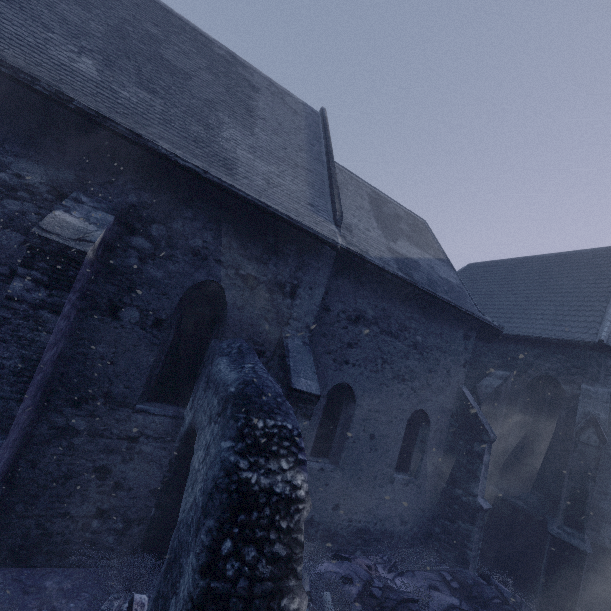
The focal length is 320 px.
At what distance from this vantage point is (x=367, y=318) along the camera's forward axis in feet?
27.8

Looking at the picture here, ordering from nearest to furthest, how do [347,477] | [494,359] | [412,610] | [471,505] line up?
[412,610], [347,477], [471,505], [494,359]

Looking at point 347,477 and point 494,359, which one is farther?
point 494,359

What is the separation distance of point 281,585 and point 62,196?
20.3 ft

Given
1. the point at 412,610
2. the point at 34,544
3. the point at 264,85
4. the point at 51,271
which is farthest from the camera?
the point at 264,85

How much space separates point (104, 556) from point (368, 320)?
7177 mm

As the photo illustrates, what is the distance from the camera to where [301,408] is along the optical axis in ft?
19.3

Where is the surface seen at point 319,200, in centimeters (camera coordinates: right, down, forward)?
(35, -265, 813)

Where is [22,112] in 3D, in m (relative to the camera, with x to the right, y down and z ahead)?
(-4.47, -3.05, 5.04)

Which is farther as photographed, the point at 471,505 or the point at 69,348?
the point at 471,505

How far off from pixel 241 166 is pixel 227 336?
3.68 m

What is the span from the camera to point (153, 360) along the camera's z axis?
5.85 m

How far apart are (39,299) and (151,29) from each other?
819cm

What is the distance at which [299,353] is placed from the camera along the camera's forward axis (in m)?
6.61

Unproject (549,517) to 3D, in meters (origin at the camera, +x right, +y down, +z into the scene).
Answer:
(6.81, 5.92, 8.95)

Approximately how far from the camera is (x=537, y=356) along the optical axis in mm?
10859

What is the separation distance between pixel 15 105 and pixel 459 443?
12501 millimetres

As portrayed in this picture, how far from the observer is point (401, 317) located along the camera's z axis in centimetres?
900

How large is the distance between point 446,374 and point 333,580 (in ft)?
20.1

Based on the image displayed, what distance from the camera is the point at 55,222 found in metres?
4.54

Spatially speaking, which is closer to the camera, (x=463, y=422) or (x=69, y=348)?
(x=69, y=348)

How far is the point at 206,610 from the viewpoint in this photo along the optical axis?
2241mm

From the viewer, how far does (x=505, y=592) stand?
7.57 m
